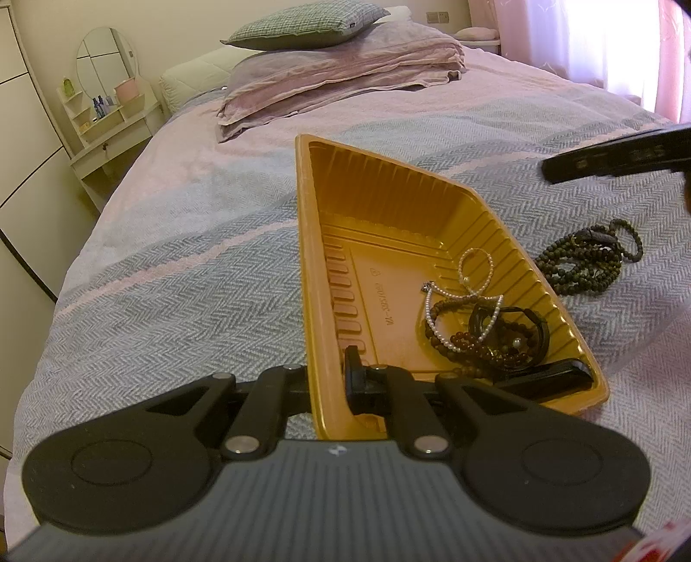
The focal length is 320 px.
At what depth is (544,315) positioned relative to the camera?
21.2cm

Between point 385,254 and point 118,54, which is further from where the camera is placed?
point 118,54

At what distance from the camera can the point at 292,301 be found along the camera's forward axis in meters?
0.32

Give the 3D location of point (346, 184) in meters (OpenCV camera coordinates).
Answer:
(0.007, -0.085, 0.297)

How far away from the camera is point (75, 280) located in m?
0.47

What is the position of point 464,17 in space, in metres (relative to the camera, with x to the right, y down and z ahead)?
(0.875, -1.795, 1.572)

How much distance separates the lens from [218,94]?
50.82 inches

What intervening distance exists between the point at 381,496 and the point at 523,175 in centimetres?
43.7

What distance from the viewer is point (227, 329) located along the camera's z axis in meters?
0.32

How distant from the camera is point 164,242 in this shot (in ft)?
1.49

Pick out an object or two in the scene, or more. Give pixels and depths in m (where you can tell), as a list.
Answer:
- oval mirror (108, 60)
- bed (194, 241): 0.442 m
- small cream dressing table (112, 126): 1.422 m
- green checked pillow (306, 26): 0.672 m

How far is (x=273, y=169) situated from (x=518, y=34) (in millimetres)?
1778

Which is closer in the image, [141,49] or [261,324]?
[261,324]

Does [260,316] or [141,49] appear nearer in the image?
[260,316]

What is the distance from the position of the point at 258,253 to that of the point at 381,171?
7.02 inches

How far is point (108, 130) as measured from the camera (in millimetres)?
1420

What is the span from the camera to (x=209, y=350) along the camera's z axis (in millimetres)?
302

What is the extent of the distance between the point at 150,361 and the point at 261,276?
16.3 cm
